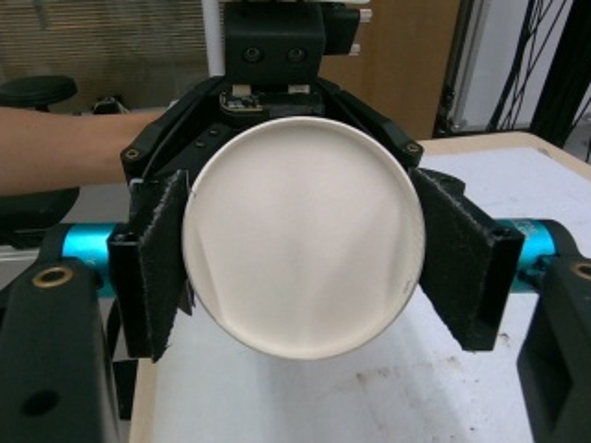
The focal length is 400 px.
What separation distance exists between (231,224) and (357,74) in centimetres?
174.5

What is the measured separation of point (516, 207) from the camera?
0.465m

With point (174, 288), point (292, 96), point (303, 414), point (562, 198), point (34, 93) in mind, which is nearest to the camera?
point (174, 288)

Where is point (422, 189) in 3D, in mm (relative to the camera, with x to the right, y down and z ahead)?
(30, -8, 99)

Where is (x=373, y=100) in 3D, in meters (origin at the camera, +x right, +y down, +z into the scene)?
(0.343, -0.534, 1.797)

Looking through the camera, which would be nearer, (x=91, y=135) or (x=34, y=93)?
(x=91, y=135)

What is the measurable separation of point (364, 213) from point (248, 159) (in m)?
0.029

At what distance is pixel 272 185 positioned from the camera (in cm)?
9.1

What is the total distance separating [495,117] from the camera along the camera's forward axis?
48.57 inches

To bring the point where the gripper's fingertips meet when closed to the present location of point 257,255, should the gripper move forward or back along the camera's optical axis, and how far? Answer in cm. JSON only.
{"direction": "back", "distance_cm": 2.1}

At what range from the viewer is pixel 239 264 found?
9.1cm

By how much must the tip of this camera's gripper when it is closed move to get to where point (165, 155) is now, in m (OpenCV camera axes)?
(-0.053, -0.033, 0.047)

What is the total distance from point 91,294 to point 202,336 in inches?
10.26

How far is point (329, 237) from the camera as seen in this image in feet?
0.302

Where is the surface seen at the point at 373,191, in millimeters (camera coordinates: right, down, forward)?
(17, -7, 92)

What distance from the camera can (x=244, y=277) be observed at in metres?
0.091

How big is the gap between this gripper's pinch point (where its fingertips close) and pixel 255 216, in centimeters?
2.5

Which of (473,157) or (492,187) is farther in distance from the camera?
(473,157)

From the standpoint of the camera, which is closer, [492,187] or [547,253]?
[547,253]

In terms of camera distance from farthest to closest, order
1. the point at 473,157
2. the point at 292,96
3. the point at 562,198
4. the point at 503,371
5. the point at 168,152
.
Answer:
the point at 473,157
the point at 562,198
the point at 503,371
the point at 292,96
the point at 168,152

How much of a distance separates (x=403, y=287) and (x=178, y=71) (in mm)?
2826

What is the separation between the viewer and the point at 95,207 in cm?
169.4

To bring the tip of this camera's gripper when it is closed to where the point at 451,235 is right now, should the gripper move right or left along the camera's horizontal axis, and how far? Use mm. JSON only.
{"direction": "right", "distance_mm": 31}

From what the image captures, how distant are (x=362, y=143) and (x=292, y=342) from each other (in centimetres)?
4.8

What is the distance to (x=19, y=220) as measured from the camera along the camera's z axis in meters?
0.399

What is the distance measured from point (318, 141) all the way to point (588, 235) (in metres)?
0.439

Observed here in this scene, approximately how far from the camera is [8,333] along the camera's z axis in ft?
0.177
